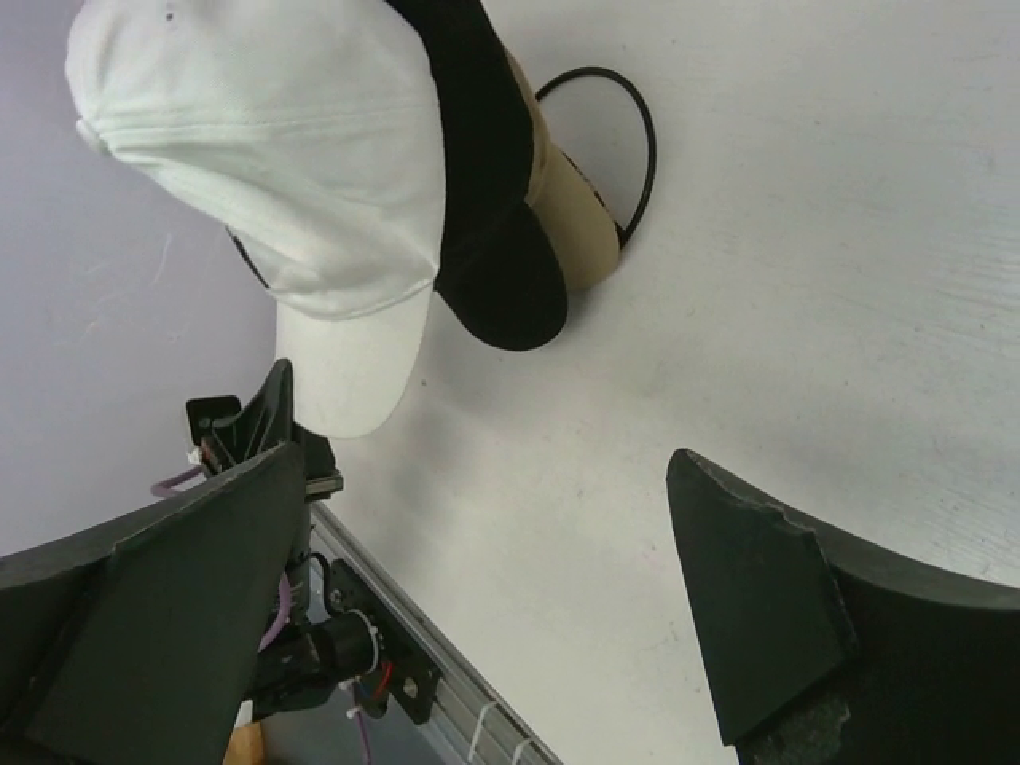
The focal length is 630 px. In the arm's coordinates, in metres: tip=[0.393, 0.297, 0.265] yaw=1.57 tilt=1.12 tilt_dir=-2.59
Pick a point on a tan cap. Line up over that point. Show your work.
Tan cap: pixel (577, 239)
Going straight down, the gripper lands at: (850, 424)
Error right in the picture ~ -0.128 m
Error up in the picture ~ 0.104 m
Picture right, in the arm's axes = (cos(yaw), sin(yaw)) = (cos(1.57), sin(1.57)) = (0.001, 1.000)
Picture up, in the arm's axes = (-sin(yaw), cos(yaw)) = (-1.000, 0.001)
Move = error right * picture right + error up * picture up = -0.128 * (0.001, 1.000) + 0.104 * (-1.000, 0.001) = (-0.104, -0.128) m
Goal = tip + move = (0.393, 0.297) + (-0.104, -0.128) = (0.289, 0.169) m
Length of the move = sqrt((-0.104)**2 + (-0.128)**2) = 0.165 m
Lined up to begin with (within 0.02 m)? 0.165 >= 0.02, so no
